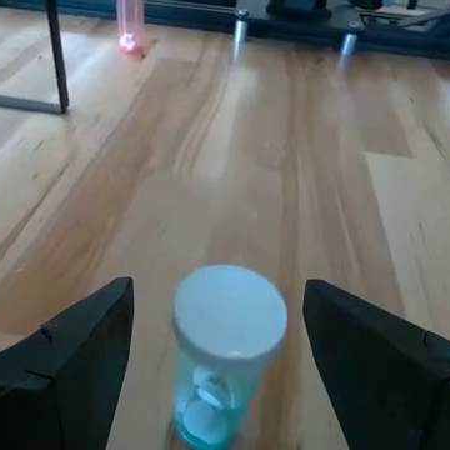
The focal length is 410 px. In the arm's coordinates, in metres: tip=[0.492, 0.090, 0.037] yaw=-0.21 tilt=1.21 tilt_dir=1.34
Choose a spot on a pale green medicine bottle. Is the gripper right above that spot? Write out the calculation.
Pale green medicine bottle: at (228, 350)
Going straight down, the gripper lands at: (227, 298)
Gap right in the picture ≈ -0.002 m
Gap up in the picture ≈ -0.022 m
Picture right, in the arm's axes = (cos(yaw), sin(yaw)) = (cos(-0.21), sin(-0.21)) = (0.978, -0.208)
Picture up, in the arm's axes = (-sin(yaw), cos(yaw)) = (0.208, 0.978)
Move = gap right × picture right + gap up × picture up = -0.002 × (0.978, -0.208) + (-0.022) × (0.208, 0.978) = (-0.007, -0.021) m
Goal = tip + move = (0.492, 0.090) + (-0.007, -0.021) = (0.485, 0.069) m
Distance to move = √((-0.007)² + (-0.021)²) = 0.022 m
Lined up (within 0.02 m)? 0.022 ≥ 0.02, so no
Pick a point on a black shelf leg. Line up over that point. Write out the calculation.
Black shelf leg: at (58, 56)
Going straight down, the gripper lands at: (227, 298)
Gap right in the picture ≈ -0.096 m
Gap up in the picture ≈ 0.199 m
Picture right, in the arm's axes = (cos(yaw), sin(yaw)) = (cos(-0.21), sin(-0.21)) = (0.978, -0.208)
Picture up, in the arm's axes = (-sin(yaw), cos(yaw)) = (0.208, 0.978)
Move = gap right × picture right + gap up × picture up = -0.096 × (0.978, -0.208) + 0.199 × (0.208, 0.978) = (-0.052, 0.215) m
Goal = tip + move = (0.492, 0.090) + (-0.052, 0.215) = (0.440, 0.305) m
Distance to move = √((-0.052)² + 0.215²) = 0.221 m
Already lined up (within 0.02 m)? 0.221 ≥ 0.02, so no
